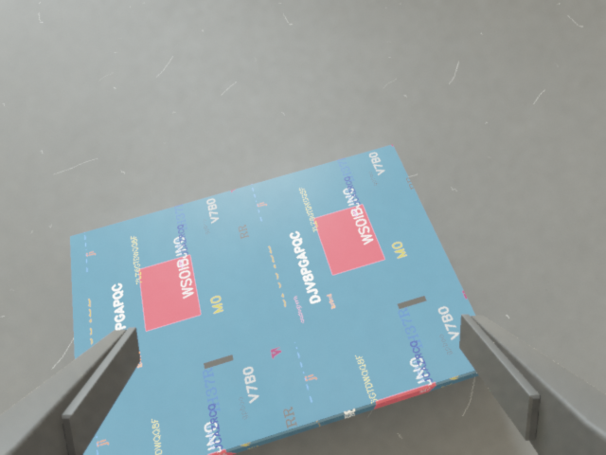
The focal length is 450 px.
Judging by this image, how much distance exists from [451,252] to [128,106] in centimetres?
24.9

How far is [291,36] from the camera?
0.352 m

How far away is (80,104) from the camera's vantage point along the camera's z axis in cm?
33.7

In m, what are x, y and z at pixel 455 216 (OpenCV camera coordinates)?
(0.091, -0.006, 0.268)

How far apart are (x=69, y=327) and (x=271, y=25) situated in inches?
10.43

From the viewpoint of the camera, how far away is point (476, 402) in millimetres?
220

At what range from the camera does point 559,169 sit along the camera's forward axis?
27.7 cm

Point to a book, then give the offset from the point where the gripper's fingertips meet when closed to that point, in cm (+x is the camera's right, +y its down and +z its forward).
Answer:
[271, 309], offset (-1.5, 0.9, 9.5)

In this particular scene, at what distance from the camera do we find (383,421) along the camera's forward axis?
22.0 centimetres

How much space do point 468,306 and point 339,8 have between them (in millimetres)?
264

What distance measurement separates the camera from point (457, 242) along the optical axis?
26.0cm

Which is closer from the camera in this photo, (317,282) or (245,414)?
(245,414)

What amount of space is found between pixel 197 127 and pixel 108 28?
142mm

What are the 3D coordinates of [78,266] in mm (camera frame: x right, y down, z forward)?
(-124, 22, 248)

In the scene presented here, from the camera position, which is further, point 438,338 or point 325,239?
point 325,239

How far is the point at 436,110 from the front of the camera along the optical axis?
306 mm

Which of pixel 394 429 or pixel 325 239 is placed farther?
pixel 325 239

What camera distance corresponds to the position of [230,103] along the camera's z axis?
32.5 centimetres
